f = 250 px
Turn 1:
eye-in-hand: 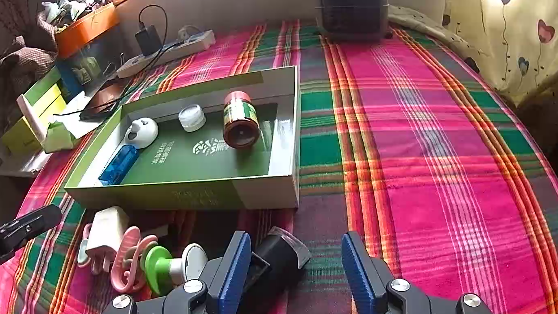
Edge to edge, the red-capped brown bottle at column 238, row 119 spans 1.2 inches.
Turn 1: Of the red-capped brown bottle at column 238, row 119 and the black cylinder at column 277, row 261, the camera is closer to the black cylinder.
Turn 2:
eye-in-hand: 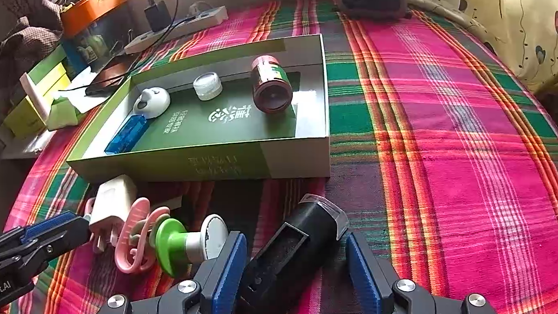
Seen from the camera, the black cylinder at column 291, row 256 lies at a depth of 4.3 inches.
